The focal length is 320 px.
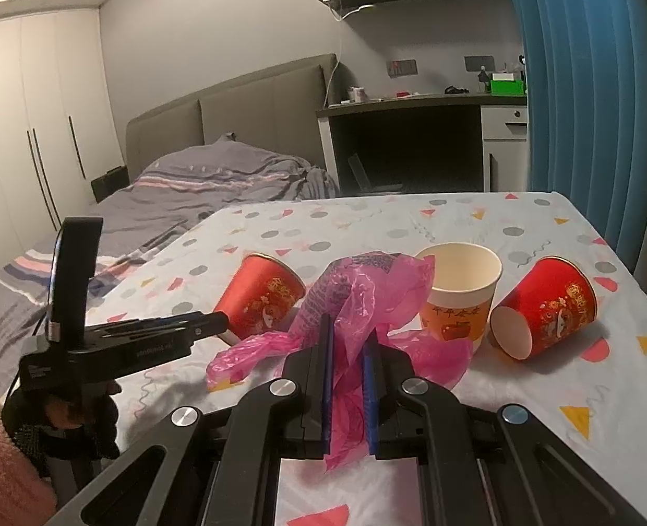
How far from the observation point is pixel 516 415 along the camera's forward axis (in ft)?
0.195

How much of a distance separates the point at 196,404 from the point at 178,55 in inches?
101.46

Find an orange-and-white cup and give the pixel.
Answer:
(462, 292)

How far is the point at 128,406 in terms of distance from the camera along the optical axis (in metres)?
0.261

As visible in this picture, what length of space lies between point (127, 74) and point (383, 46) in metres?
2.219

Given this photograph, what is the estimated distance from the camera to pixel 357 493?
0.168 m

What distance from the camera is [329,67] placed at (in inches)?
62.38

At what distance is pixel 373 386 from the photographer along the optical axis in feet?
0.257

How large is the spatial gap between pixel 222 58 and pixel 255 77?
0.366 meters

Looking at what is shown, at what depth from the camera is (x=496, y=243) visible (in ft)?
1.298

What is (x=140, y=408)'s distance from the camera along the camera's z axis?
257 millimetres

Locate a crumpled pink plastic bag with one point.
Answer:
(348, 292)

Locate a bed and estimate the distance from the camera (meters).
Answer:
(223,177), 1.596 meters

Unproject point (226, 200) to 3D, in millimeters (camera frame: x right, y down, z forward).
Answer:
(-413, -262, 1311)

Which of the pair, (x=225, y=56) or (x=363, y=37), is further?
(x=225, y=56)

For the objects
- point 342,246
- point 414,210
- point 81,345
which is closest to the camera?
point 81,345

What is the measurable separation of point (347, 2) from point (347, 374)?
1920mm

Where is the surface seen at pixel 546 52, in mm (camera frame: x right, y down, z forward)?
(710, -679, 688)

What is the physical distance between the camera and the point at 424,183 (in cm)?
155.3
